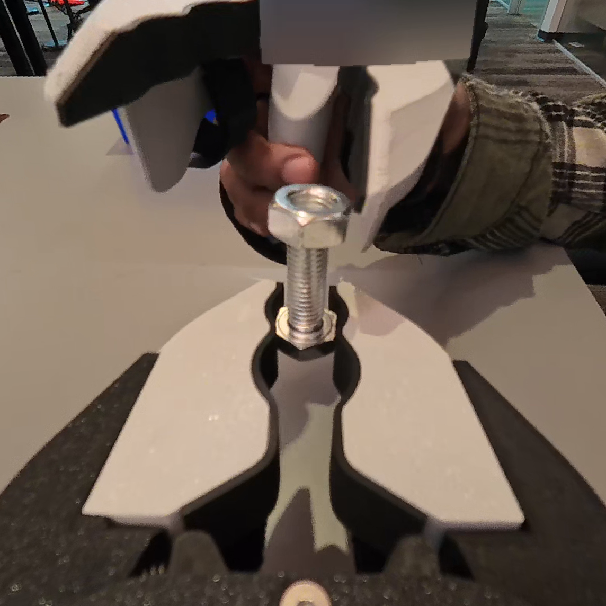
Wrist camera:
distance camera to the surface at (466, 570) (mm) ... 57
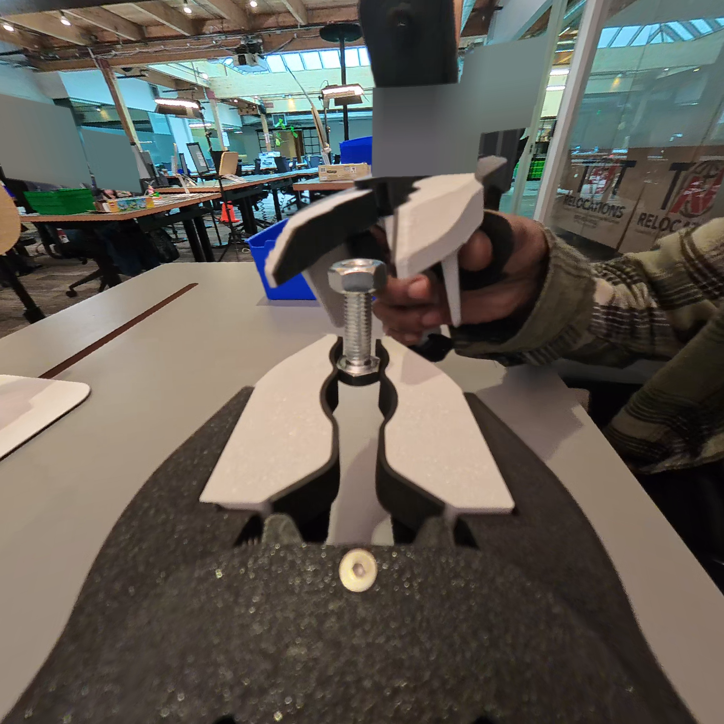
distance camera to the surface at (275, 204) (mm) ... 4630
